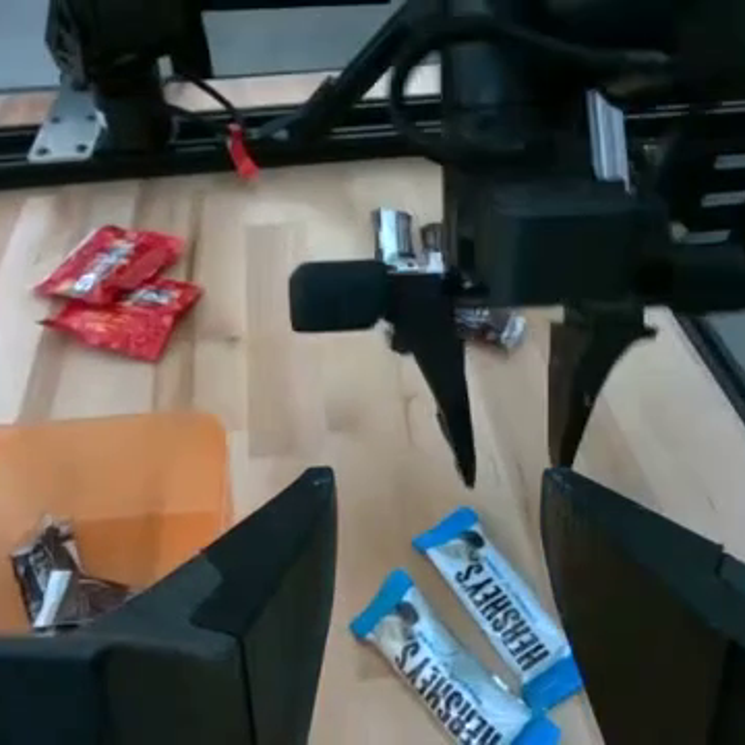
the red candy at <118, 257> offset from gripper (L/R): 7.6 inches left
